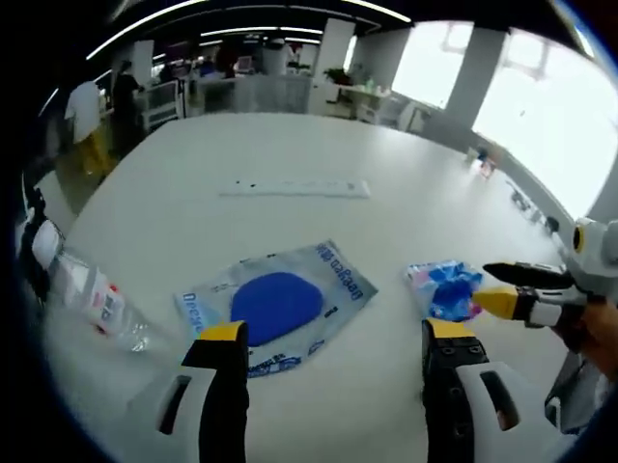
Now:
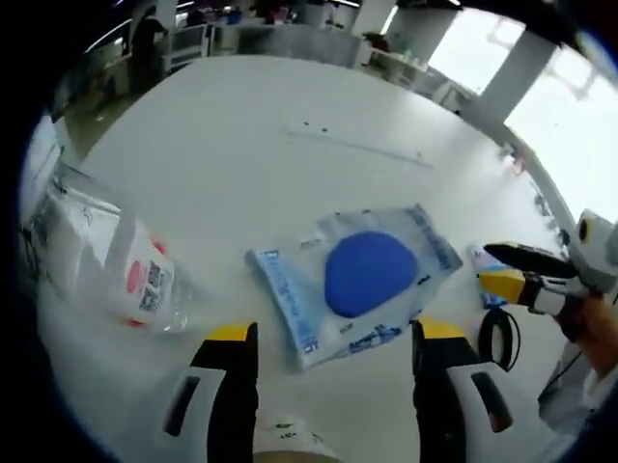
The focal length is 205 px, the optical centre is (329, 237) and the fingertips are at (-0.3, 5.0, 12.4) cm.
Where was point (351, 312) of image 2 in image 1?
[253, 341]
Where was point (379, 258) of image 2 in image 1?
[278, 296]
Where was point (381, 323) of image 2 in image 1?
[282, 353]
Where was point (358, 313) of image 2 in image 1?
[259, 343]
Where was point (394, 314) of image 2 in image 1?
[294, 345]
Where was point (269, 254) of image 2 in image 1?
[187, 296]
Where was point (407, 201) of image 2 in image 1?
[322, 237]
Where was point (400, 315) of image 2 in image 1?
[301, 346]
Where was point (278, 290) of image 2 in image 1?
[191, 325]
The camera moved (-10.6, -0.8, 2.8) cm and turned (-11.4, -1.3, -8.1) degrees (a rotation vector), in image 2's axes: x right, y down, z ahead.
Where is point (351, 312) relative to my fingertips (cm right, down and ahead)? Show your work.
Same point in image 1: (253, 341)
Lens distortion: too large to triangulate
Depth by eye ≈ 16.9 cm
Right of the camera ≈ 2.0 cm
Down from the camera ≈ 6.5 cm
Offset = (right, down, depth) - fingertips = (2.0, 6.5, 16.9) - (-0.3, 5.0, 12.4) = (2.3, 1.5, 4.5) cm
Between the fingers? no
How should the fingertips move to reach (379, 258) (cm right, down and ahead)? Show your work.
Same point in image 1: (278, 296)
Lens distortion: small
With the camera's turn undone = (278, 296) rotated by (11.4, 1.3, 8.1) degrees = (280, 247)
Shift in x = 280 - 379 = -99 px
Pixels from centre = 280 - 329 = -49 px
Depth = (focal length · move right - pixels from centre · move ahead) / shift = (205 · (-10.6) - (-49) · 2.8) / (-99) = (-2173 - (-137.2)) / (-99) = -2035.8 / (-99) = 20.6 cm
Right of the camera = (x - centre x) · depth / focal length = (379 - 329) · 20.6 / 205 = 5.0 cm
Down from the camera = (y - centre y) · depth / focal length = (258 - 237) · 20.6 / 205 = 2.1 cm
Offset = (right, down, depth) - fingertips = (5.0, 2.1, 20.6) - (-0.3, 5.0, 12.4) = (5.3, -2.9, 8.2) cm
Between the fingers? no
